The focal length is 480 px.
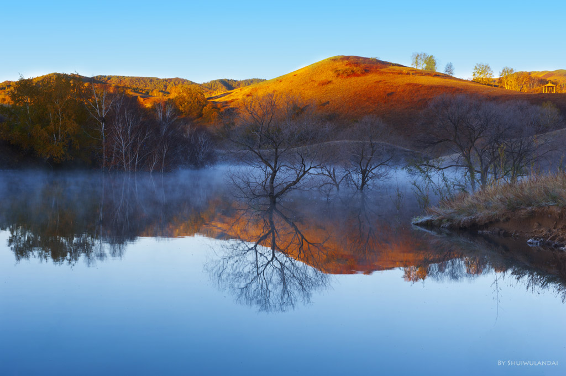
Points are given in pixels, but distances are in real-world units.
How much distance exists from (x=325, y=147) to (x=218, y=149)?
4313cm

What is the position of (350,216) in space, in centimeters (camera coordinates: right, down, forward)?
(269, 112, 1891)

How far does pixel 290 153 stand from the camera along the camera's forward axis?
76.2ft

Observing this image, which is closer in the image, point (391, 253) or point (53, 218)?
point (391, 253)

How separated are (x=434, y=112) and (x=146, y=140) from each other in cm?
2911

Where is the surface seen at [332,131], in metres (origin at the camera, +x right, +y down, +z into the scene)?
(4.80, -5.47, 46.19)

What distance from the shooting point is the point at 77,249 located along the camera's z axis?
10.9m

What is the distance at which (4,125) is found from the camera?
137 ft

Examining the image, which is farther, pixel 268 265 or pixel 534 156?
pixel 534 156

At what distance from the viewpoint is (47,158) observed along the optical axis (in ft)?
146

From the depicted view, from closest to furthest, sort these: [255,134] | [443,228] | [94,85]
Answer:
[443,228] → [255,134] → [94,85]

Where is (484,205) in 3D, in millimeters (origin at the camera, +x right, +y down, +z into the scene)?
(5804, 510, 13703)

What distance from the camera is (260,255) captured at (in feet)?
36.0

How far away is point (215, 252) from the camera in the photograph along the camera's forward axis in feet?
36.8

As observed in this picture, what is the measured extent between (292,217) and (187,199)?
847 centimetres

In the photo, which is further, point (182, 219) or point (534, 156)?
point (534, 156)

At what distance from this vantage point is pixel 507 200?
12.8 m

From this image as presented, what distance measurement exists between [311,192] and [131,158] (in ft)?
74.3

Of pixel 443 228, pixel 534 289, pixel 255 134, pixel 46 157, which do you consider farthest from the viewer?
pixel 46 157

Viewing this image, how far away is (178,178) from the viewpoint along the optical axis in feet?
145

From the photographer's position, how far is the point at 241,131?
2525 cm

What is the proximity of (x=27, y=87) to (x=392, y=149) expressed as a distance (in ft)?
118

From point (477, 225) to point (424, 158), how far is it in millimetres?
16833
